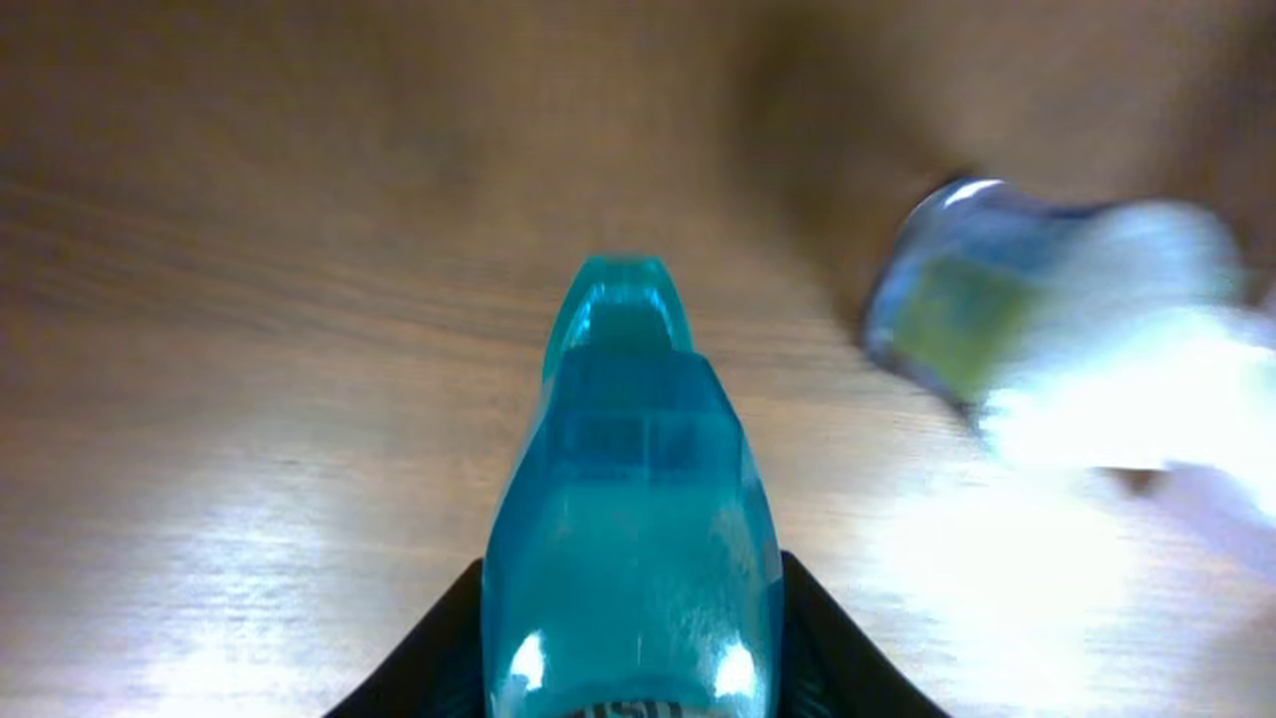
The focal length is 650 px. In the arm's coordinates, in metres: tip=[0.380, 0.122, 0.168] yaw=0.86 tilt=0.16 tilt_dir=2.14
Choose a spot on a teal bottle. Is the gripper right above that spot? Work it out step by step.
Teal bottle: at (631, 565)
Where the gripper would land: (621, 309)
Gap right in the picture: about -0.001 m
Gap up in the picture: about 0.021 m (as if seen from straight overhead; perspective puts the point's pixel below the landing spot)
Picture right, in the arm's axes = (cos(yaw), sin(yaw)) = (cos(0.86), sin(0.86)) = (0.652, 0.758)
Picture up, in the arm's axes = (-sin(yaw), cos(yaw)) = (-0.758, 0.652)
Move = gap right * picture right + gap up * picture up = -0.001 * (0.652, 0.758) + 0.021 * (-0.758, 0.652) = (-0.017, 0.013) m
New position = tip + move = (0.380, 0.122) + (-0.017, 0.013) = (0.363, 0.135) m
Length of the move = sqrt((-0.017)^2 + 0.013^2) = 0.021 m
Lined up (within 0.02 m)? 0.021 >= 0.02, so no
